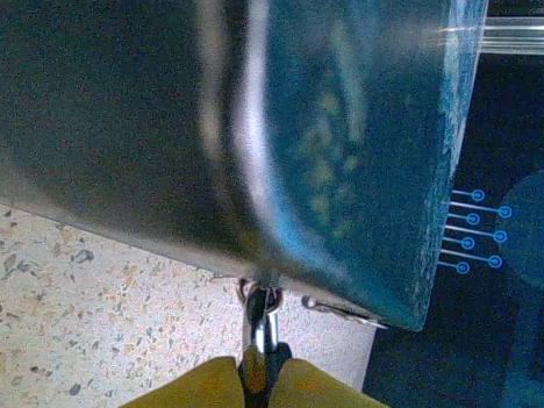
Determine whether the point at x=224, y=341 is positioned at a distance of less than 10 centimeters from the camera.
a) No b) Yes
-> a) No
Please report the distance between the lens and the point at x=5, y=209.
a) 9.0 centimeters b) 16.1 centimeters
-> a) 9.0 centimeters
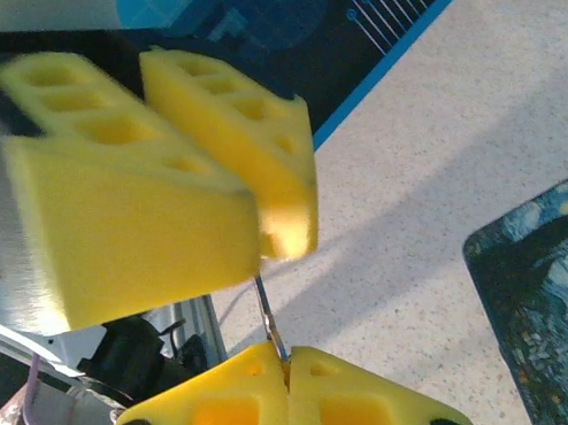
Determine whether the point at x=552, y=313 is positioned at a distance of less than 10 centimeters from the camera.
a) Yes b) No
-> b) No
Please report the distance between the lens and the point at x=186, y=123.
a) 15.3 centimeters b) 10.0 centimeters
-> b) 10.0 centimeters
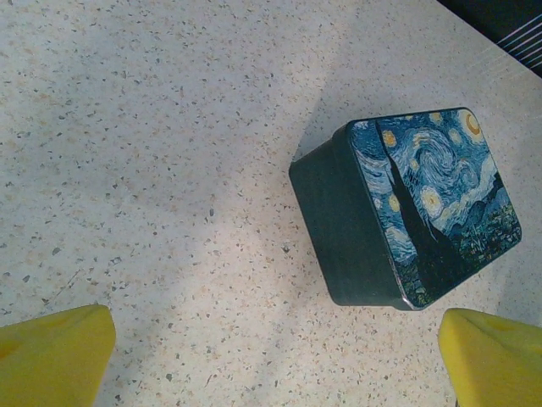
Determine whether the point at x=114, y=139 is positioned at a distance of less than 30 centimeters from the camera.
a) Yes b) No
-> a) Yes
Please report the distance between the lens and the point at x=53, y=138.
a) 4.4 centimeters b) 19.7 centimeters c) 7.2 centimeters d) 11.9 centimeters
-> b) 19.7 centimeters
